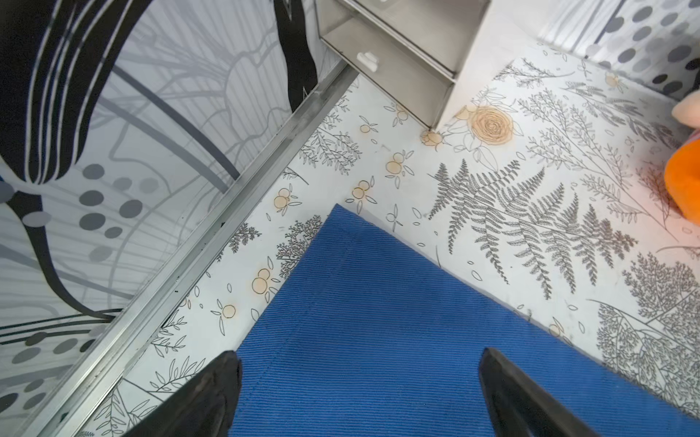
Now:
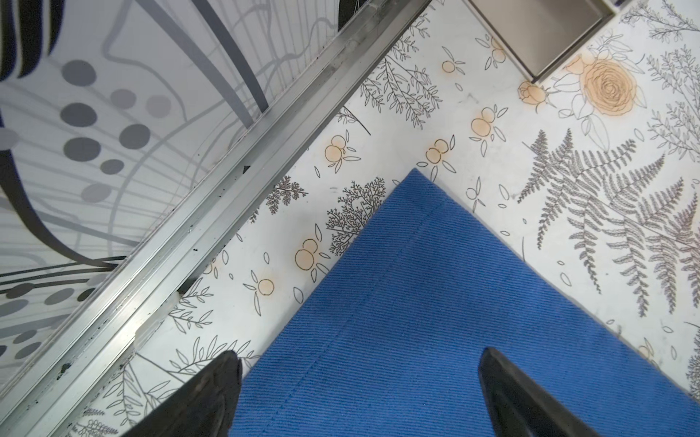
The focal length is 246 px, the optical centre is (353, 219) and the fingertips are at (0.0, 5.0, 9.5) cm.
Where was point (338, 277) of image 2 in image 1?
[285, 295]
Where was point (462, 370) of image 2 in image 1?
[392, 361]
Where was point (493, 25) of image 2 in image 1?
[393, 95]
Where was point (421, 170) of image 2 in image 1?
[347, 204]
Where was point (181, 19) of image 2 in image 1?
[163, 128]
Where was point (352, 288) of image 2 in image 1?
[296, 303]
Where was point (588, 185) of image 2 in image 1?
[485, 198]
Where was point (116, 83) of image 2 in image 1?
[117, 174]
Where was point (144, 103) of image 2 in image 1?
[138, 185]
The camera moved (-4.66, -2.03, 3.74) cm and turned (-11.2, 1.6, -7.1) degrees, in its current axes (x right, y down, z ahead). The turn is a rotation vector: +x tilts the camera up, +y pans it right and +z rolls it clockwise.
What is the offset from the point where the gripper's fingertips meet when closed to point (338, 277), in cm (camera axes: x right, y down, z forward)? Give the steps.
Same point in image 1: (285, 295)
Lens distortion: small
Corrected for the turn = (285, 295) rotated by (11.2, -1.6, 7.1) degrees = (274, 236)
Parallax in x = 274 − 338 = -64 px
Pixels from centre = 274 − 353 = -79 px
Depth = (focal length × move right − pixels from centre × move ahead) / parallax = (246 × (-4.66) − (-79) × 3.74) / (-64) = (-1146.36 − (-295.46)) / (-64) = -850.9 / (-64) = 13.3 cm
Right of the camera ≈ -0.8 cm
Down from the camera ≈ 3.0 cm
Offset = (right, down, depth) − fingertips = (-0.8, 3.0, 13.3) − (0.0, 5.0, 9.5) = (-0.8, -2.0, 3.8) cm
Between the fingers? no
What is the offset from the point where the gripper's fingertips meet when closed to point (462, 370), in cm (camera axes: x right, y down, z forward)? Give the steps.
Same point in image 1: (392, 361)
Lens distortion: small
Corrected for the turn = (392, 361) rotated by (11.2, -1.6, 7.1) degrees = (369, 305)
Parallax in x = 369 − 462 = -93 px
Pixels from centre = 369 − 353 = 16 px
Depth = (focal length × move right − pixels from centre × move ahead) / parallax = (246 × (-4.66) − 16 × 3.74) / (-93) = (-1146.36 − 59.84) / (-93) = -1206.2 / (-93) = 13.0 cm
Right of the camera ≈ 5.8 cm
Down from the camera ≈ 7.5 cm
Offset = (right, down, depth) − fingertips = (5.8, 7.5, 13.0) − (0.0, 5.0, 9.5) = (5.8, 2.5, 3.5) cm
Between the fingers? no
